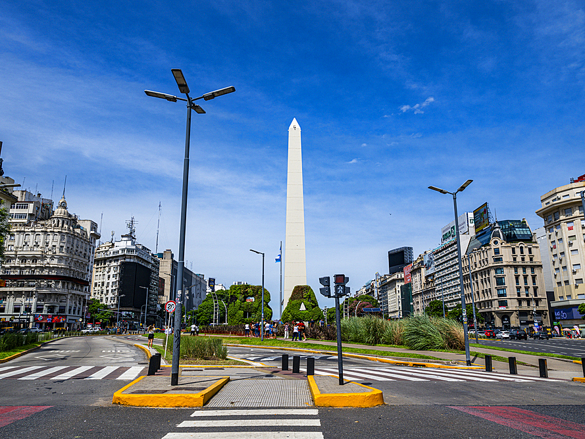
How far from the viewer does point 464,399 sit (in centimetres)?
908

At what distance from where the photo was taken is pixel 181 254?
9.95m

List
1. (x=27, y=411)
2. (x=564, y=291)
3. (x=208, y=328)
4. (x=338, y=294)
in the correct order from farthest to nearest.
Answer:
1. (x=564, y=291)
2. (x=208, y=328)
3. (x=338, y=294)
4. (x=27, y=411)

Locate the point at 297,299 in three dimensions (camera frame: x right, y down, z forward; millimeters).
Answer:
(633, 9610, 49526)

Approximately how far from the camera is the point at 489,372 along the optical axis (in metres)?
15.7

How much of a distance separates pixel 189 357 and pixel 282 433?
15.0 metres

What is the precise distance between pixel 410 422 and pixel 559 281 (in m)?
87.7

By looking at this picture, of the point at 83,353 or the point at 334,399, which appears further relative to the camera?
the point at 83,353

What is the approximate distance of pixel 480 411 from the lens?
7696mm

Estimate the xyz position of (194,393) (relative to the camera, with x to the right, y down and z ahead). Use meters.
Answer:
(-1.91, 3.40, 8.01)

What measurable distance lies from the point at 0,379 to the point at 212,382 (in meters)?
7.29

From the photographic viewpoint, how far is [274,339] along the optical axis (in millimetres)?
38316

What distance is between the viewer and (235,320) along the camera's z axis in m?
72.3

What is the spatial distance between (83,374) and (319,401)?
9.65 meters

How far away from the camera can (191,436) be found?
5.64 meters

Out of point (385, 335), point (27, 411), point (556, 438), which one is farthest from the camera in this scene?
point (385, 335)

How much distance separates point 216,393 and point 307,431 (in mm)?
3911

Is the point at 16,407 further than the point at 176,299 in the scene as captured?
No

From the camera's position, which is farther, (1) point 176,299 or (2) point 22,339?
(2) point 22,339

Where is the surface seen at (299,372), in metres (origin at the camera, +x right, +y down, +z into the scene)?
(0.23, 5.25, 14.11)

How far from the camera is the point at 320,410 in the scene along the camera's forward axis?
7583 mm

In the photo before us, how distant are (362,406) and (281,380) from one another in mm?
4277

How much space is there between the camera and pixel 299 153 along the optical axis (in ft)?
170
